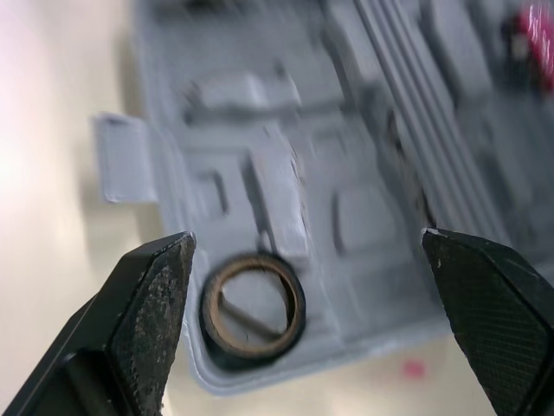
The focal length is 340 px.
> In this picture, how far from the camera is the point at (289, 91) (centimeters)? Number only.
17.4
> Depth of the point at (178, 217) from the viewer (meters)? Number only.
0.143
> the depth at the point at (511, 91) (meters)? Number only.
0.181
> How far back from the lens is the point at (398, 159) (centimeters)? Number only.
16.4
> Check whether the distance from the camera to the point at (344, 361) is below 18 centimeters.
Yes.
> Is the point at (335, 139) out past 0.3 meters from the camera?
No.
